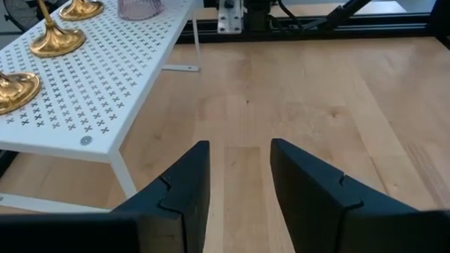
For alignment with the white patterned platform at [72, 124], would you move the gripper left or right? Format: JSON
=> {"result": "left"}
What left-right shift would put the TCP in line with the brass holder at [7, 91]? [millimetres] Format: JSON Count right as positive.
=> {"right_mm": -207}
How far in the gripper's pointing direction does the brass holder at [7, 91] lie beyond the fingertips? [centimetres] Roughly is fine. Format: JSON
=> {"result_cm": 16}
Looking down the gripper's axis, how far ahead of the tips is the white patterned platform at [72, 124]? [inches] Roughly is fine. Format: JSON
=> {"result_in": 5}
